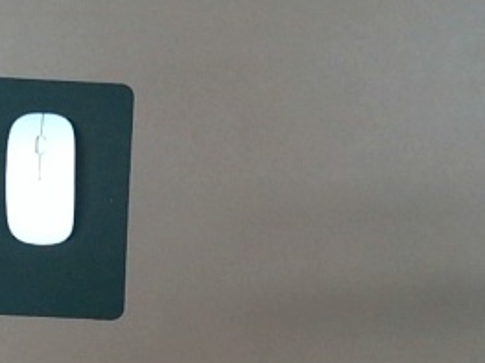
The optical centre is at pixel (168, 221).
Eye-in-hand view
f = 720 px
Please state where the white mouse is relative to the camera as three numbers (x, y, z) in inches, using axes x right, y down, z forward.
Answer:
(-4.3, -2.7, 24.0)
